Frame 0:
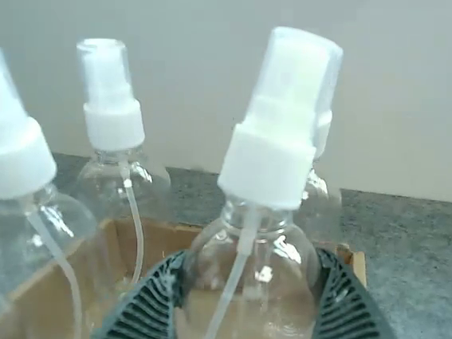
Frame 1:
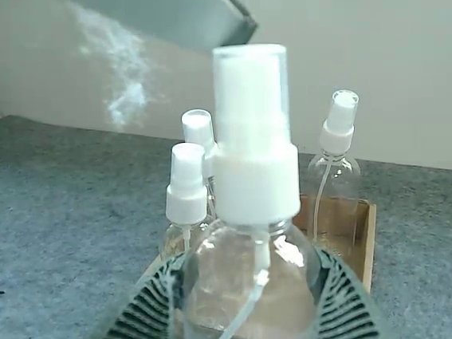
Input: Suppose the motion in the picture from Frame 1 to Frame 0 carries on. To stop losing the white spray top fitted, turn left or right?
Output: left
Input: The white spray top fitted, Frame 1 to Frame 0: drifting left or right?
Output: left
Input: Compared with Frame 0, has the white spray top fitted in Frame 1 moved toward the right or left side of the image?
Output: right
